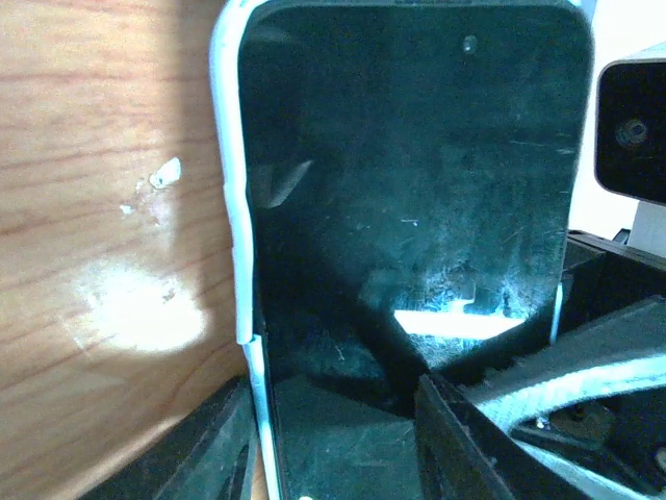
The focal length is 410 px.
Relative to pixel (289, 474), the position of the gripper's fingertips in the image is higher.
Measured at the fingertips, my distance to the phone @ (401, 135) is 6 cm.
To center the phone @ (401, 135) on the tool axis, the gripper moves 1 cm right and 6 cm up.
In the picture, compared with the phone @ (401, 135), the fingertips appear lower.
